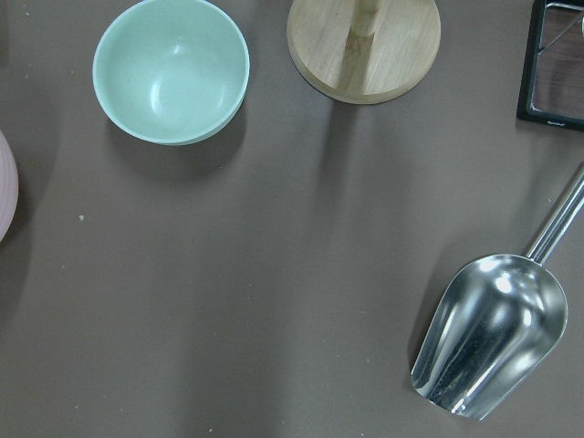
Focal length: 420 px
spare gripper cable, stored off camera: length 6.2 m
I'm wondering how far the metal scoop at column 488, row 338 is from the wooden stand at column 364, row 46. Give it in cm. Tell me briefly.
Straight line: 28.8 centimetres.
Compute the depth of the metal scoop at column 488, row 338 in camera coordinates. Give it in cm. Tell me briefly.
It's about 35.4 centimetres away.
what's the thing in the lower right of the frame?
It's a shiny metal scoop.
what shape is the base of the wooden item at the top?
The wooden base is round.
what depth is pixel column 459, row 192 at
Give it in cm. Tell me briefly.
That's 39.6 centimetres.
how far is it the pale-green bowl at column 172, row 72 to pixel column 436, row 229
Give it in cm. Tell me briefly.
29.2 centimetres or so.
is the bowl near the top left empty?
Yes, the bowl is empty.
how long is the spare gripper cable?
6.2 m
